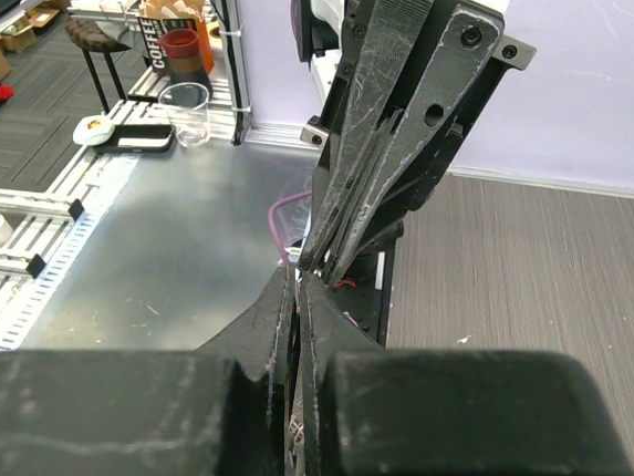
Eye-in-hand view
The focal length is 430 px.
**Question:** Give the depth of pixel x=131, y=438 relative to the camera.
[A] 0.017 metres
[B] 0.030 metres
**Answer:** B

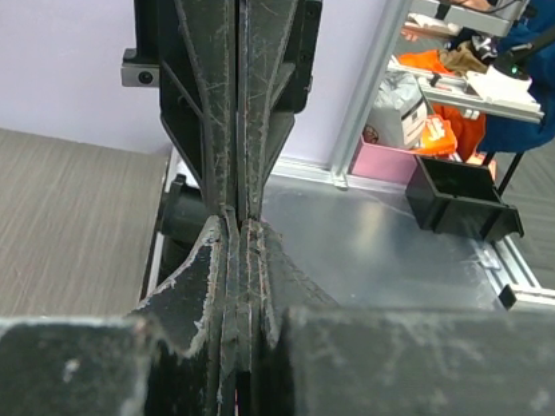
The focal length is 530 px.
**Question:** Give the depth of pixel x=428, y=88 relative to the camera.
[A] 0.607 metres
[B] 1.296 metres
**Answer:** B

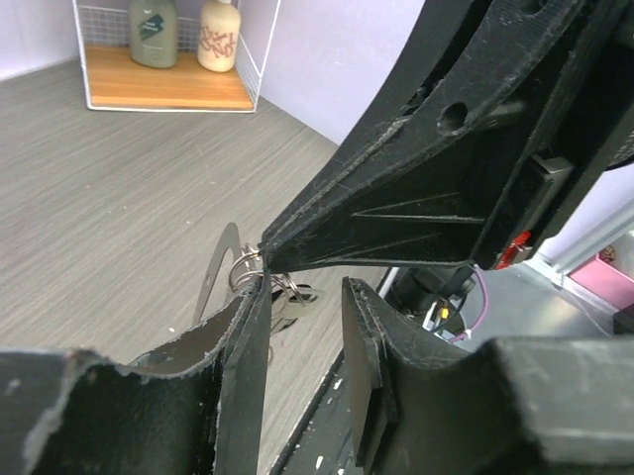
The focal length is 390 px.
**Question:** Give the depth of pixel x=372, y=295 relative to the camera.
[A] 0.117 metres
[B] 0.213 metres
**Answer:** A

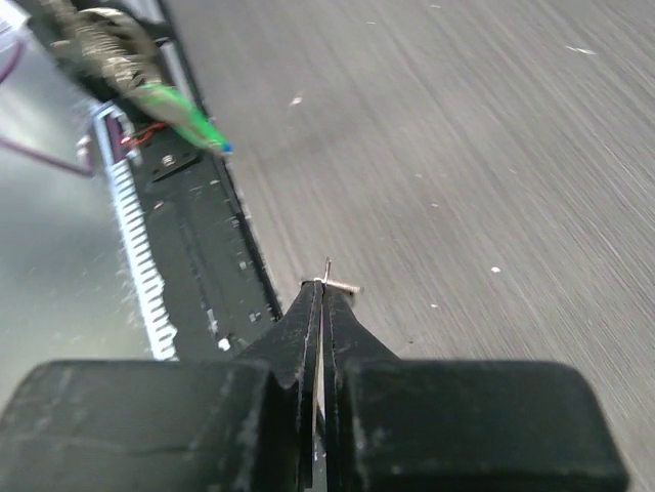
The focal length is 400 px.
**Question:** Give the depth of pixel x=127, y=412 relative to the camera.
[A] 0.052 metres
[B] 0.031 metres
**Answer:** B

